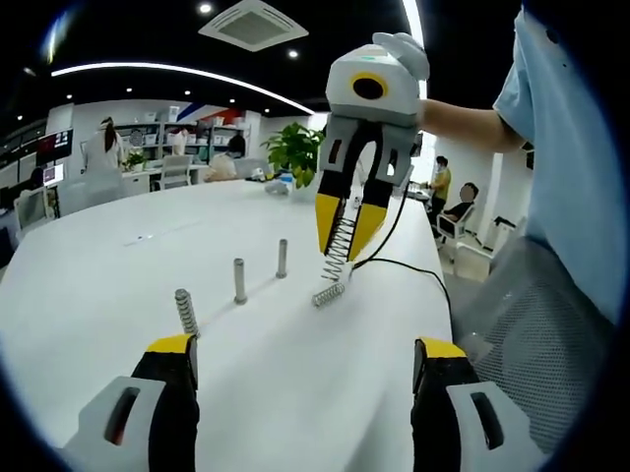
1. For this image, determine the depth of the surface at (228, 265). Tell me briefly.
About 316 millimetres from the camera.
2. How far does the surface at (437, 276) lie from the point of view of this shot? Tell me briefly.
The depth is 355 millimetres.
3. The surface at (259, 93) — depth? Tell me briefly.
That's 4613 millimetres.
4. Of the surface at (335, 166) and the surface at (433, 209), is the latter farther from the camera? Answer yes or no.
Yes.
5. which one is more distant the surface at (395, 297) or the surface at (222, 406)
Tell me briefly.
It's the surface at (395, 297).
6. Checking: how far is the surface at (222, 406) from the surface at (228, 265)? Tell me briefly.
Around 229 millimetres.
